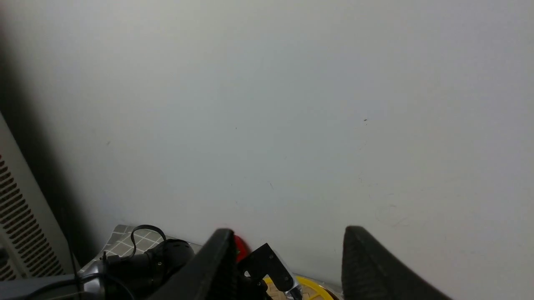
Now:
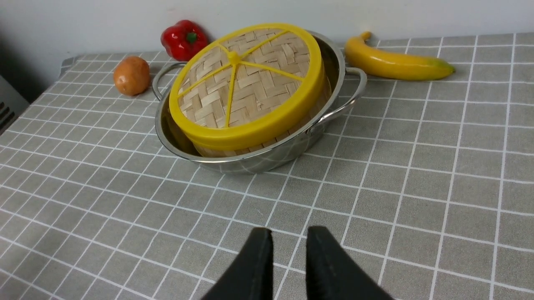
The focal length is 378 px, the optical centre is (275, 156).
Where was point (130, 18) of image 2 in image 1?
[191, 224]
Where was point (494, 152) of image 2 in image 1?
out of view
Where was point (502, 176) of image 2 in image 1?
out of view
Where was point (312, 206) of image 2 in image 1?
out of view
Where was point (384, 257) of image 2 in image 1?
out of view
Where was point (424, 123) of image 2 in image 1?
out of view
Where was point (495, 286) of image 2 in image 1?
out of view
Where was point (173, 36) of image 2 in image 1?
hidden
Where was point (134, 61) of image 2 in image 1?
hidden
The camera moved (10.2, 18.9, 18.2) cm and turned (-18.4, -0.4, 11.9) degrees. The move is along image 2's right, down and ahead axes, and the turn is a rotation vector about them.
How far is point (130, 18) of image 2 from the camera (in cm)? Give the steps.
Match in image 1: (191, 224)
Lens distortion: small
Corrected for the turn = (191, 224) rotated by (18.4, 0.4, -11.9) degrees = (198, 118)
Parallax in y = 118 - 18 = 100 px
Pixels from centre = 118 - 156 = -38 px
Depth = (focal length * move down - pixels from centre * move ahead) / parallax = (378 * 18.9 - (-38) * 18.2) / 100 = (7144.2 - (-691.6)) / 100 = 7835.8 / 100 = 78.4 cm
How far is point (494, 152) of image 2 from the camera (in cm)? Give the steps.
Match in image 1: out of view, so can't triangulate
Depth by eye ≈ 42.3 cm
